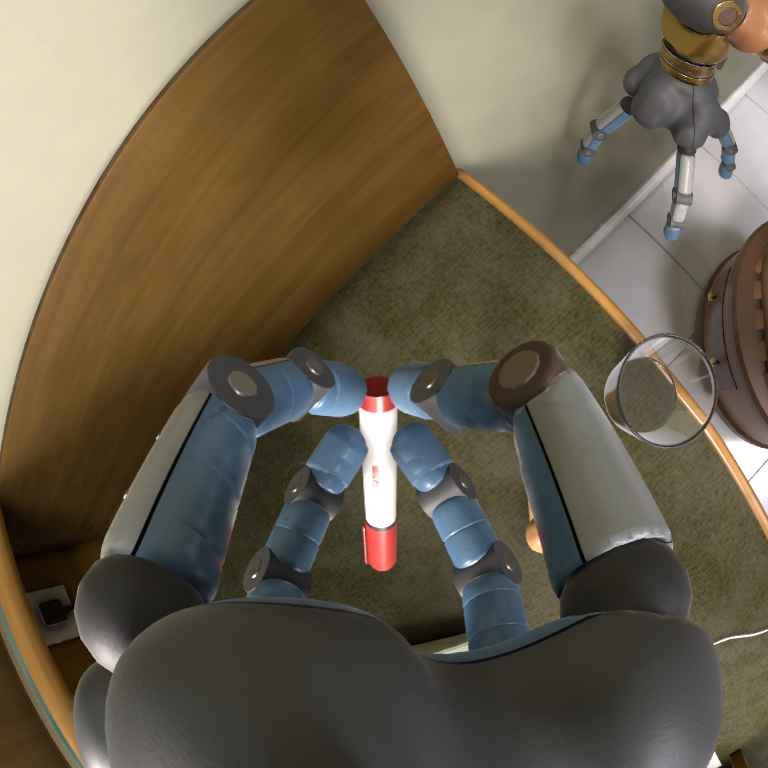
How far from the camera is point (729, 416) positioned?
742 millimetres

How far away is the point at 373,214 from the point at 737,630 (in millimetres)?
584

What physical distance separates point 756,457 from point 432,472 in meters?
1.214

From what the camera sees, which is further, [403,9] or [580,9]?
[580,9]

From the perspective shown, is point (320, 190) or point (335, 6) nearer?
point (335, 6)

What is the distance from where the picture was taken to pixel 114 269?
0.221m

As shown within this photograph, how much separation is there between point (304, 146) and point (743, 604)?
1.916 feet

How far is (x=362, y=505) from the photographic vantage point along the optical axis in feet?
1.315

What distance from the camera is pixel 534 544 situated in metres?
0.261

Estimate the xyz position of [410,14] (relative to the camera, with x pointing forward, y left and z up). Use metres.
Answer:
(0.195, -0.020, 0.276)

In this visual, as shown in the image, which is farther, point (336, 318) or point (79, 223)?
point (336, 318)

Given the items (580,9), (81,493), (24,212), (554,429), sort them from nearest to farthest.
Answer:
(554,429) → (24,212) → (580,9) → (81,493)

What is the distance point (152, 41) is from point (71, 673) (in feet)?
2.301

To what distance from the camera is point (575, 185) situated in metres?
0.601

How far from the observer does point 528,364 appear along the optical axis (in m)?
0.093

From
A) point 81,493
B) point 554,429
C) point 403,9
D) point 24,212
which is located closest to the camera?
point 554,429

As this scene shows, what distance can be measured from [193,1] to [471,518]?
0.992ft

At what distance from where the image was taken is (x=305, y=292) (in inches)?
15.47

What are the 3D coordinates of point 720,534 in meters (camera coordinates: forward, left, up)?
(0.249, -0.321, -0.143)

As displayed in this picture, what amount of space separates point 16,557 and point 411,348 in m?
0.662

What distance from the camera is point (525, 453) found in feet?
0.255

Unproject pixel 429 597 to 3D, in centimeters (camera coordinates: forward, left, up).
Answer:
(36.3, -4.8, -22.5)

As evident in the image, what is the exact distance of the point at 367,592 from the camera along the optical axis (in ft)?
1.283
